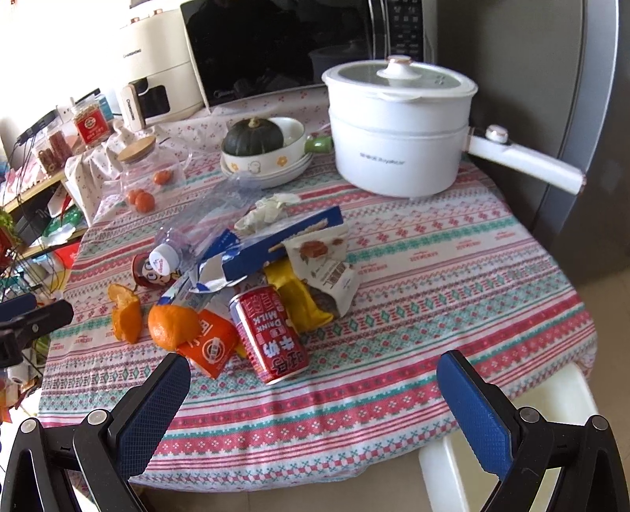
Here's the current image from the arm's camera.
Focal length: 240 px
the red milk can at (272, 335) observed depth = 0.232 m
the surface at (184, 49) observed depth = 0.461 m
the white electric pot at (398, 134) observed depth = 0.331 m
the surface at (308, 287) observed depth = 0.268 m
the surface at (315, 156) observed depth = 0.536 m
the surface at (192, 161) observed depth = 0.561 m
